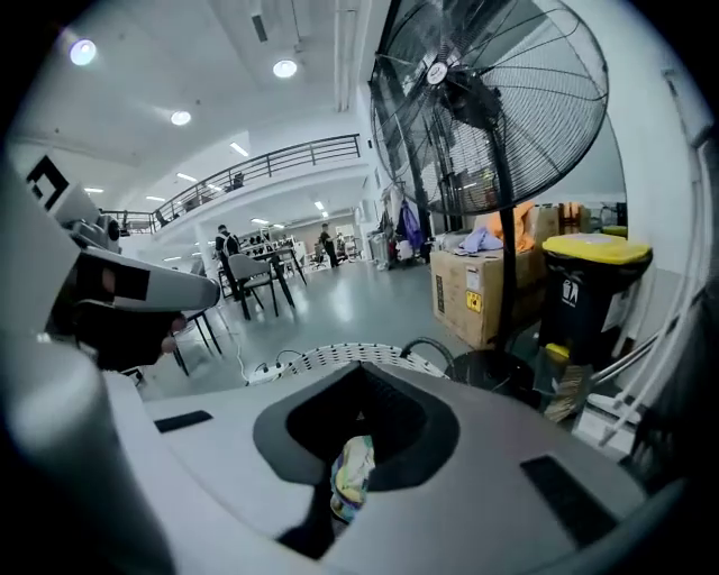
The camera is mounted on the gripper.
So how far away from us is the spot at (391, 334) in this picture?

114.5 cm.

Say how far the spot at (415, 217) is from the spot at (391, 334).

217.0 cm.

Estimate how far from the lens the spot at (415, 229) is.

260.4 cm.

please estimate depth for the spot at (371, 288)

227.4 cm.

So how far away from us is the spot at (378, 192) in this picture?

405.5 cm.

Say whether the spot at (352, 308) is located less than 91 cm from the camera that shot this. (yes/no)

No.

